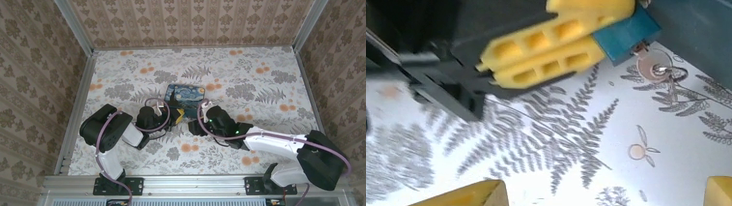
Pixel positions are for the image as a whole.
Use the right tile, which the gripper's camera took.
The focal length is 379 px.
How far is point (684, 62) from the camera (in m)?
0.20
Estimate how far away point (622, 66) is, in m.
0.22
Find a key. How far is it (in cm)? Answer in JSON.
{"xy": [654, 68], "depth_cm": 20.8}
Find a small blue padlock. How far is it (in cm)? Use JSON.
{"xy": [630, 38], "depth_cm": 14.8}
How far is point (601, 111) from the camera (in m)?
0.21
